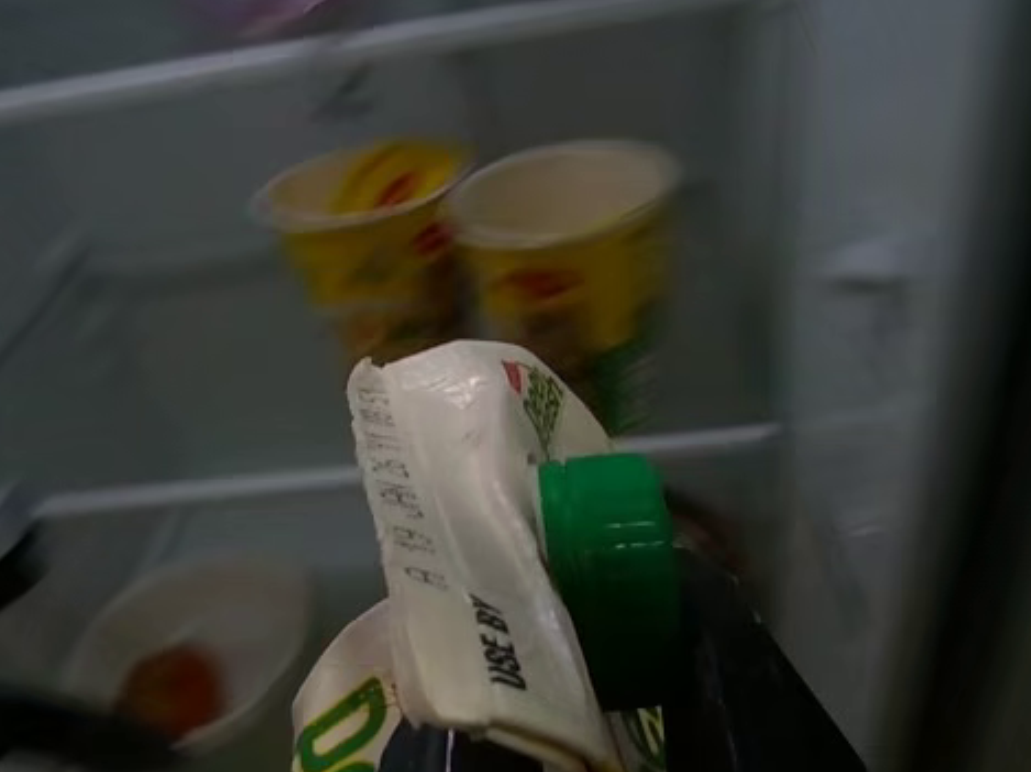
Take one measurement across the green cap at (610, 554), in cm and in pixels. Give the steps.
Physical size: about 2.6 cm
Opposite edges: (598, 456), (631, 709)
Apparent size = sqrt((631 - 598)^2 + (709 - 456)^2) = 255 px
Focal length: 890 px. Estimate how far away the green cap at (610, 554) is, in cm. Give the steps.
Distance from the camera = focal length * physical size / apparent size = 890 * 2.6 / 255 = 9.1 cm
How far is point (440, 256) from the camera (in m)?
0.365
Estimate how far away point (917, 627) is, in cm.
24.4
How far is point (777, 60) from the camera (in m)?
0.300
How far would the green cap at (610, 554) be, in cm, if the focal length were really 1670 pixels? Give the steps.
Distance from the camera = focal length * physical size / apparent size = 1670 * 2.6 / 255 = 17.0 cm
